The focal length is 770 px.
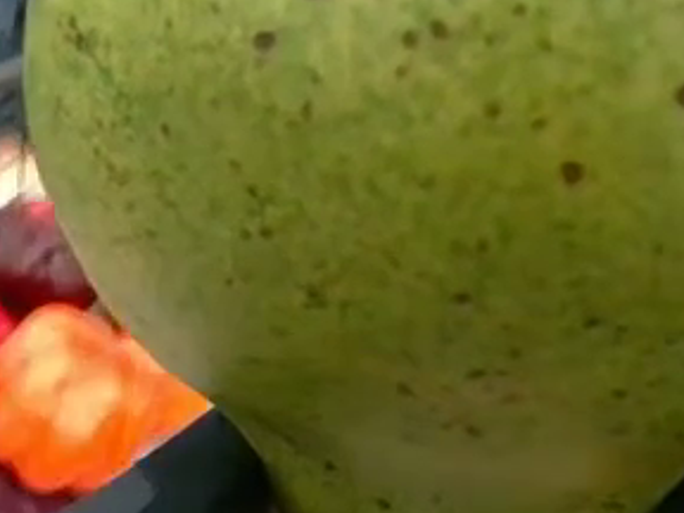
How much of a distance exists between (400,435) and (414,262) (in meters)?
0.019

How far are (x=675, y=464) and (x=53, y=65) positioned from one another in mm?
61

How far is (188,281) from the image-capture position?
61 millimetres

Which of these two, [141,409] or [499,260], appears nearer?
[499,260]

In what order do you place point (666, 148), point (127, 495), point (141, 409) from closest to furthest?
1. point (666, 148)
2. point (127, 495)
3. point (141, 409)

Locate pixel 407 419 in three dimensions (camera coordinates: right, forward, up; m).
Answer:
(0.005, 0.062, -0.013)

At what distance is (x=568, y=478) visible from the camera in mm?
67

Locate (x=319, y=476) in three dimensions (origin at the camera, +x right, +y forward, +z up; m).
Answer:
(-0.002, 0.074, -0.021)

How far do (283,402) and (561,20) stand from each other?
1.50 inches

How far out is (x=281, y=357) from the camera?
6.1 centimetres

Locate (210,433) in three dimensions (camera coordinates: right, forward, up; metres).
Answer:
(-0.014, 0.083, -0.019)

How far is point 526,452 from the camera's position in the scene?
0.063m

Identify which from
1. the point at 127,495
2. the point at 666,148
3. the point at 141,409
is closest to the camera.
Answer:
the point at 666,148

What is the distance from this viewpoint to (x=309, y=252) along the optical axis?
0.055 m

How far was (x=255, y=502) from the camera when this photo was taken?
8.0 cm

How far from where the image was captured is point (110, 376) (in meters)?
0.308

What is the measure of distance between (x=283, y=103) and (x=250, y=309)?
1.7cm

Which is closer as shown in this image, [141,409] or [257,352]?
[257,352]

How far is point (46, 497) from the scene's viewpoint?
0.321m

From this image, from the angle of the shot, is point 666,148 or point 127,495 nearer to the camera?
point 666,148

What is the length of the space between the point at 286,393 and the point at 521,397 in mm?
19

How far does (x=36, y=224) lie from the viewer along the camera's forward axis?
412mm

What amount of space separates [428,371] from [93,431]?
266mm
